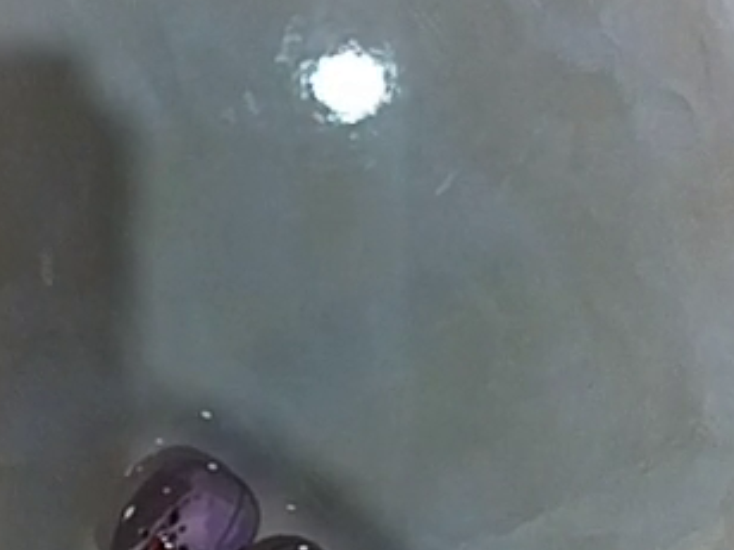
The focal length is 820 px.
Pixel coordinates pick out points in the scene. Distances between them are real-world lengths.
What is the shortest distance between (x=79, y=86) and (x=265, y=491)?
5.1 cm

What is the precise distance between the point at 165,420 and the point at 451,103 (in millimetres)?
49

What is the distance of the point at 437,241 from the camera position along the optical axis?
0.308 feet

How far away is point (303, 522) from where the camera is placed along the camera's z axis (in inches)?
3.73

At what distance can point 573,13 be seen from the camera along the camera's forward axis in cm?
9.4

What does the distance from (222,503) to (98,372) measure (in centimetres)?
2.0

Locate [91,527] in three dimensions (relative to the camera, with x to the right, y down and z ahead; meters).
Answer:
(-0.032, 0.030, 0.089)

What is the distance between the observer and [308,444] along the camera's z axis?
0.093 meters

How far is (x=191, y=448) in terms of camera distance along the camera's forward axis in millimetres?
90

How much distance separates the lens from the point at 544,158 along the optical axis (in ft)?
0.314

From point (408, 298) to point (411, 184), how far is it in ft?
0.043

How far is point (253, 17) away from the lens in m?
0.085

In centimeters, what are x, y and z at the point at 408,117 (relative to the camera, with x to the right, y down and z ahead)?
(0.5, -1.8, 9.1)

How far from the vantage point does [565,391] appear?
0.101 metres

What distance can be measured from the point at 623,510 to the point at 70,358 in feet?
0.246

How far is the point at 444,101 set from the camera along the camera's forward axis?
0.092 meters

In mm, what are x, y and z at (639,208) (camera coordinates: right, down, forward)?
(35, -8, 100)
